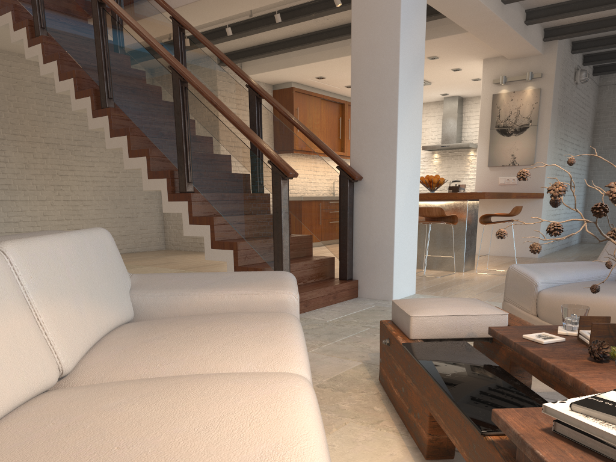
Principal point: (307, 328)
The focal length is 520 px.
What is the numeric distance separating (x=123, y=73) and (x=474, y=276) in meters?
4.08

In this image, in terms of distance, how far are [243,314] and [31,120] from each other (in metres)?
7.24

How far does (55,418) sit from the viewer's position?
1.08 m

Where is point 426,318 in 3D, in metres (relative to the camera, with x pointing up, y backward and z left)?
(0.04, -2.09, -0.47)

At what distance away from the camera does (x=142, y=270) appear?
265 inches

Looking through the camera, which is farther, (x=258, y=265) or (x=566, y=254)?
(x=566, y=254)

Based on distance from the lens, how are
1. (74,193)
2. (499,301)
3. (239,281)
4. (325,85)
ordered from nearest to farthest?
1. (239,281)
2. (499,301)
3. (74,193)
4. (325,85)

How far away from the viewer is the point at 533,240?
7.66 meters

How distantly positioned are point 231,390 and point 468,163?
1068 centimetres

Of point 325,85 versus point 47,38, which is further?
point 325,85

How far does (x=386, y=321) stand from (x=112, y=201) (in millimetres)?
7499

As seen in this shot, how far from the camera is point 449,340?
2.28 metres

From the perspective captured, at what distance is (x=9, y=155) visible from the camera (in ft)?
24.0

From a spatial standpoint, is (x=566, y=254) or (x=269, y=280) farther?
(x=566, y=254)

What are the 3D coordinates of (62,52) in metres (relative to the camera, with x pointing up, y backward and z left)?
(2.77, -5.27, 2.47)

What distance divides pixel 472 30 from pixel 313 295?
417cm

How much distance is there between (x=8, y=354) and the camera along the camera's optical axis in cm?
119

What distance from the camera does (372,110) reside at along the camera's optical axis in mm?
4279

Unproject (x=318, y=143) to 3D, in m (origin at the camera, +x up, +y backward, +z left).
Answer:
(1.60, -4.52, -0.09)

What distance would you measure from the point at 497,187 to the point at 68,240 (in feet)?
23.9

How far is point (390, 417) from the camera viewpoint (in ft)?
6.90

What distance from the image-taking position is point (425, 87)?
31.1ft

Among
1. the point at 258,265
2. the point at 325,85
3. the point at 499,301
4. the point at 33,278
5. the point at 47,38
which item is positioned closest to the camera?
the point at 33,278
